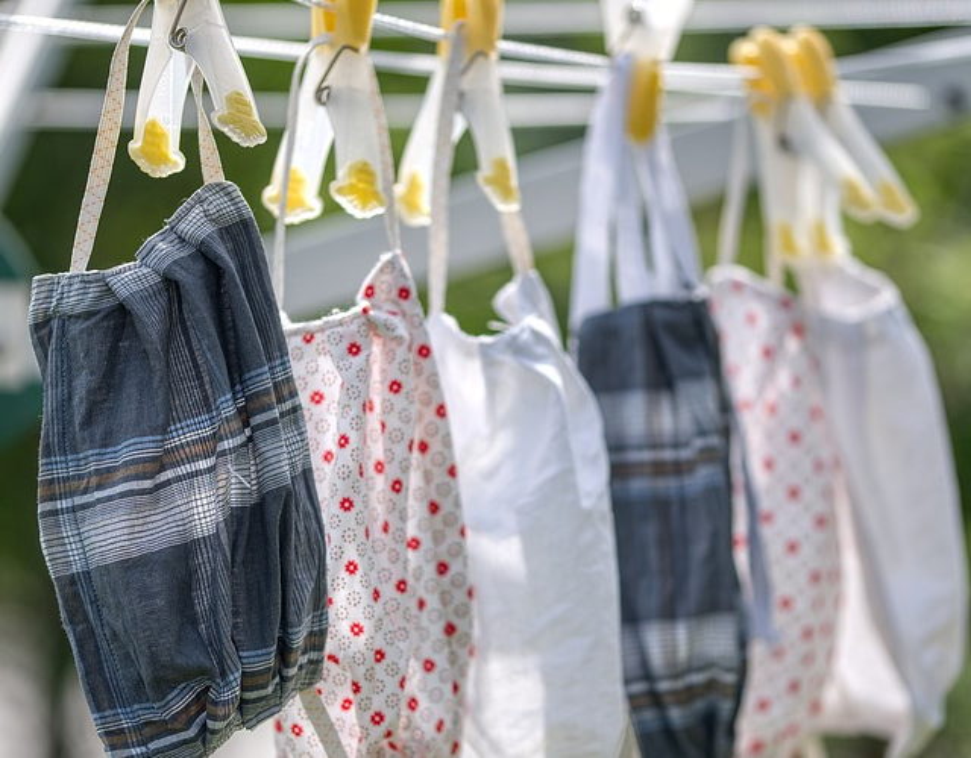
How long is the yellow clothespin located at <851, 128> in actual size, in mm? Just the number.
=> 81
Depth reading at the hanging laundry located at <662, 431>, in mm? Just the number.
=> 746
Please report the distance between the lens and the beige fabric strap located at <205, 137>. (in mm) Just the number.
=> 626
